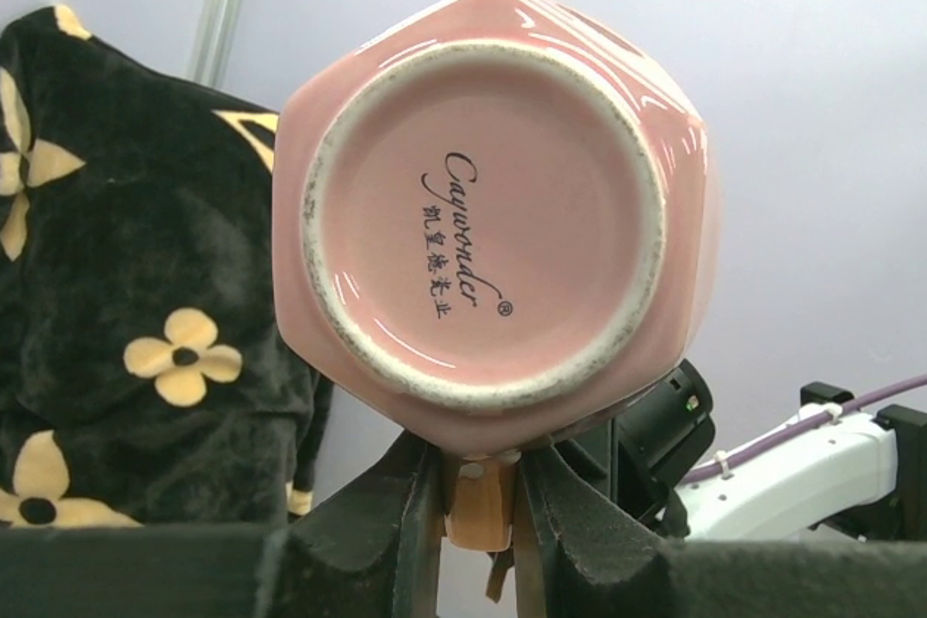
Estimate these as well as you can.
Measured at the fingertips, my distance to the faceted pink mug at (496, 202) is 3 inches.
